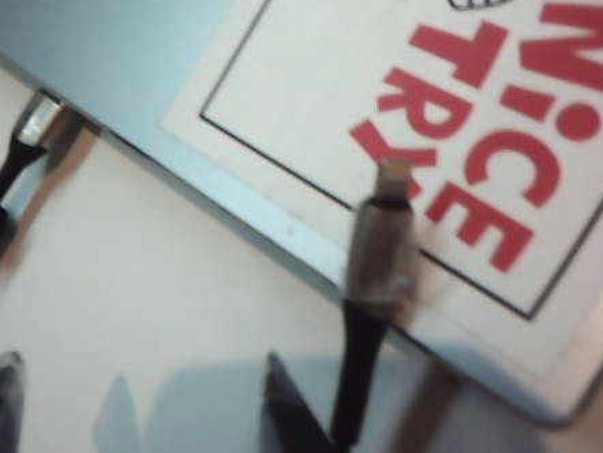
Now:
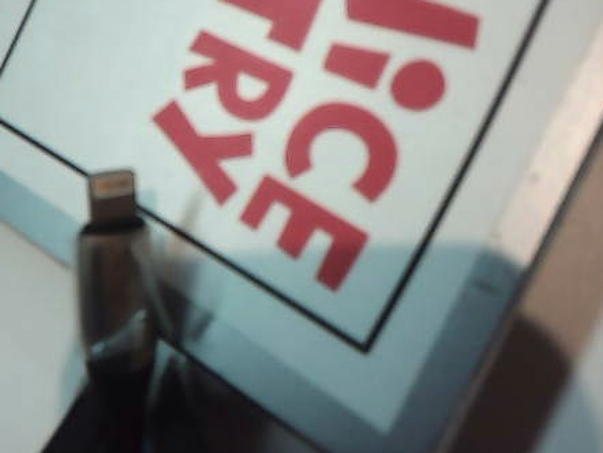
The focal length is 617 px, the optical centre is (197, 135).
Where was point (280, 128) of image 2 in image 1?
[461, 146]
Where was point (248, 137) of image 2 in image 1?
[433, 151]
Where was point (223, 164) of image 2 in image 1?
[410, 170]
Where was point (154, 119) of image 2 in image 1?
[350, 132]
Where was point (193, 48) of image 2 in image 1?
[386, 80]
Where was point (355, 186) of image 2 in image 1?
[524, 194]
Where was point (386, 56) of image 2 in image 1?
[553, 98]
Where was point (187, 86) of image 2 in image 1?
[380, 109]
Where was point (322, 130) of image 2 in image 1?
[497, 150]
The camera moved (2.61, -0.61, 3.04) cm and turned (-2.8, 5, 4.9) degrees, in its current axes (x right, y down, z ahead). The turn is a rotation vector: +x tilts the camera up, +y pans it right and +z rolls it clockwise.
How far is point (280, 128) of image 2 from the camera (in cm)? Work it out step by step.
Same point in image 1: (461, 146)
Lens distortion: small
With the camera's turn undone = (461, 146) rotated by (2.8, -5, -4.9) degrees = (398, 96)
Disparity in x = 398 - 280 = 118 px
Pixels from centre = 398 - 197 = 201 px
Depth = (focal length * move right - pixels from centre * move ahead) / disparity = (617 * 2.61 - 201 * 3.04) / 118 = (1610.37 - 611.04) / 118 = 999.33 / 118 = 8.5 cm
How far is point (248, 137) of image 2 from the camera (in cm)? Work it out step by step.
Same point in image 1: (433, 151)
Lens distortion: small
With the camera's turn undone = (433, 151) rotated by (2.8, -5, -4.9) degrees = (373, 103)
Disparity in x = 373 - 248 = 125 px
Pixels from centre = 373 - 197 = 176 px
Depth = (focal length * move right - pixels from centre * move ahead) / disparity = (617 * 2.61 - 176 * 3.04) / 125 = (1610.37 - 535.04) / 125 = 1075.33 / 125 = 8.6 cm
